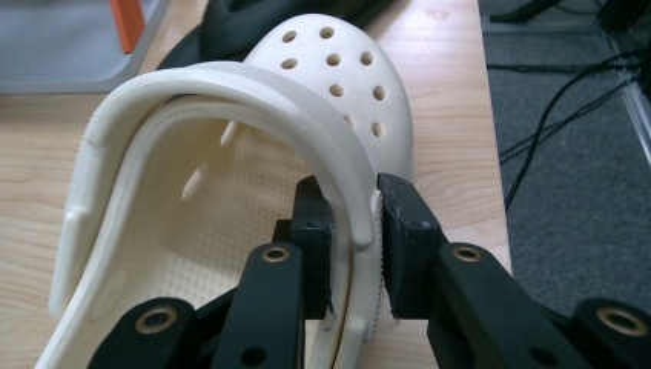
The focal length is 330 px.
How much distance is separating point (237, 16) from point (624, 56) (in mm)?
1422

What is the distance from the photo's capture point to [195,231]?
16.5cm

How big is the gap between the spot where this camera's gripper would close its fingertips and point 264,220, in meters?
0.078

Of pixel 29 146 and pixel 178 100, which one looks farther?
pixel 29 146

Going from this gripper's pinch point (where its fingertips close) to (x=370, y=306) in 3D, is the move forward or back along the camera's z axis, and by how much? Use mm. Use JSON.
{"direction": "back", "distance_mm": 25}

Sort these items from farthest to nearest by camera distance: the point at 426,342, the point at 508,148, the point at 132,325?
the point at 508,148
the point at 426,342
the point at 132,325

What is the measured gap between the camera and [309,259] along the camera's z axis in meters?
0.077

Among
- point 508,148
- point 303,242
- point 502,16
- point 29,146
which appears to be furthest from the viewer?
point 502,16

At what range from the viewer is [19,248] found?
221 millimetres

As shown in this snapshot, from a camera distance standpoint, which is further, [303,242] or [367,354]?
[367,354]

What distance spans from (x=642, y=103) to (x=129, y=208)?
4.677ft

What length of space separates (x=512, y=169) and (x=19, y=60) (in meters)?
1.064

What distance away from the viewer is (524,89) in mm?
1096

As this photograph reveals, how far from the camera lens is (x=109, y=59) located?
0.283 meters

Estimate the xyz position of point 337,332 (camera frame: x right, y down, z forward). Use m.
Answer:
(0.003, 0.039, 0.088)

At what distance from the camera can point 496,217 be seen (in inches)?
7.76

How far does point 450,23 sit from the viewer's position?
27.7 centimetres

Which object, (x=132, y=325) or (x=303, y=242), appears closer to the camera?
(x=132, y=325)

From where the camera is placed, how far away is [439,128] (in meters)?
0.230

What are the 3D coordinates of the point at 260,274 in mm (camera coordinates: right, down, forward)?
(-13, 18, 65)

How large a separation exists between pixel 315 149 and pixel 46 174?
0.264 m

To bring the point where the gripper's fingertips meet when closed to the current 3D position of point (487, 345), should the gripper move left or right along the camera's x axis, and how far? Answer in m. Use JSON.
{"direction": "right", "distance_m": 0.016}

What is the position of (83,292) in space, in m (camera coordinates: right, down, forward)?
(-0.071, 0.032, 0.097)

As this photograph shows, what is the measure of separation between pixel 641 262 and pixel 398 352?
100.5 cm

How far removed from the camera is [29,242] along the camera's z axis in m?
0.222

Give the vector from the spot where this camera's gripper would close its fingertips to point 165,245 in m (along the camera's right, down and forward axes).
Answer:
(-0.081, 0.021, 0.039)

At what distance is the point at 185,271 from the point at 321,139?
11.4cm
